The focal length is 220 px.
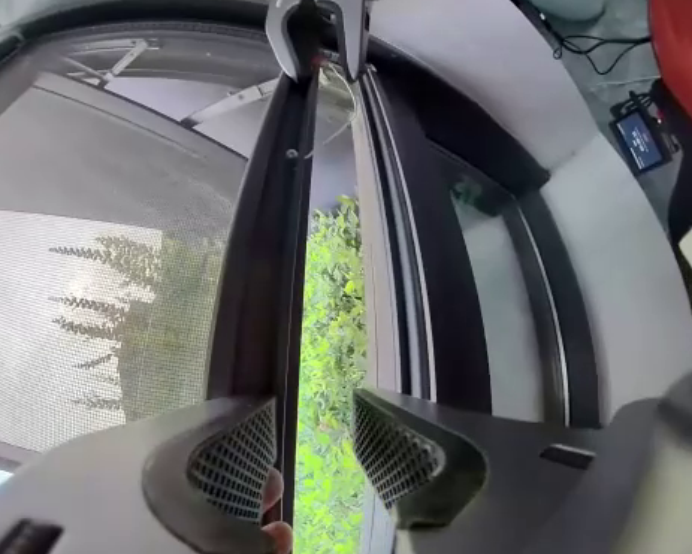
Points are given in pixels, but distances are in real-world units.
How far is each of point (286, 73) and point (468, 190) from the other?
0.674 metres

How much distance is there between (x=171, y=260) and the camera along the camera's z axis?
35.3 centimetres

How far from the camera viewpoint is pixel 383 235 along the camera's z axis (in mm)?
208

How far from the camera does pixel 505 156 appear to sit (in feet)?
1.803

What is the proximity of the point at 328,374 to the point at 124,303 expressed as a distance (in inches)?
17.66

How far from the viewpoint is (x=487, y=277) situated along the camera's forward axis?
0.677m

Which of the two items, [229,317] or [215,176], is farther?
[215,176]

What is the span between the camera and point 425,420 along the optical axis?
63 mm

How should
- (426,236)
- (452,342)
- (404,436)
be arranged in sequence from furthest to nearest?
(426,236)
(452,342)
(404,436)

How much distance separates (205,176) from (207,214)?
0.339 feet

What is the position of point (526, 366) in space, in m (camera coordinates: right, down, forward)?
(0.503, 0.244, 0.525)

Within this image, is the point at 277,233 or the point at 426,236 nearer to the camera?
the point at 277,233

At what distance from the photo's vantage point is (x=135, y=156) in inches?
12.79

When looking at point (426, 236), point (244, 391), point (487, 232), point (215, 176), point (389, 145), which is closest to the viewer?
point (244, 391)

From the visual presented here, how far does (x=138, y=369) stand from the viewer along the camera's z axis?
0.873 feet

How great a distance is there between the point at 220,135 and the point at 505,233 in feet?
2.896

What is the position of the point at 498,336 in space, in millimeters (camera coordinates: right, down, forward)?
(438, 169, 586)

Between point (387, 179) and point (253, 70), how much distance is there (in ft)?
1.237

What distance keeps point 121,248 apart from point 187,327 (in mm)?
189

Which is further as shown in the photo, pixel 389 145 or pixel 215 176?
pixel 215 176

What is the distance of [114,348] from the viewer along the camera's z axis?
0.247 metres

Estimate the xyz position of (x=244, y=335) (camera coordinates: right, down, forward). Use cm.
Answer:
(-5.1, 3.0, 10.6)

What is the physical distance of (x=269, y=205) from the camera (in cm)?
13.0
